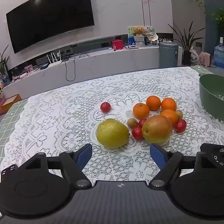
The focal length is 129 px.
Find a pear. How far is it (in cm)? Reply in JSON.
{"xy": [112, 133], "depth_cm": 25.7}
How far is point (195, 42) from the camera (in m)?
1.79
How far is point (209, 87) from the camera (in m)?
0.38
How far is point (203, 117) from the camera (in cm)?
32.7
